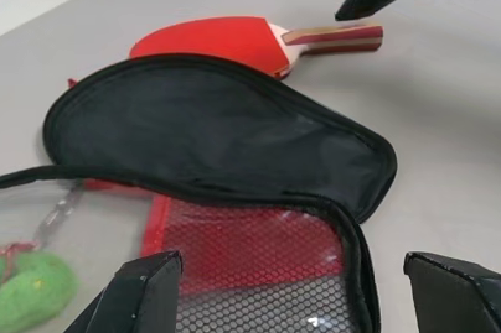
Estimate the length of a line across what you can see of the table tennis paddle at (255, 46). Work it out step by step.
Physical span: about 20.4 cm
Endpoints: (140, 41), (348, 51)
Span in pixels = sqrt((348 - 140)^2 + (51 - 41)^2) = 208 px
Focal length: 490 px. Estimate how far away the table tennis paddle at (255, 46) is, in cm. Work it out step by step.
Depth = focal length * physical span / span in pixels = 490 * 20.4 / 208 = 48.1 cm
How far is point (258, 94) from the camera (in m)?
0.400
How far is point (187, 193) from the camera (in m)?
0.290
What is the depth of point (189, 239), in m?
0.267
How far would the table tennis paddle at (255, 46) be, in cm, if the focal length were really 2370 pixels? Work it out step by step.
Depth = focal length * physical span / span in pixels = 2370 * 20.4 / 208 = 232.4 cm
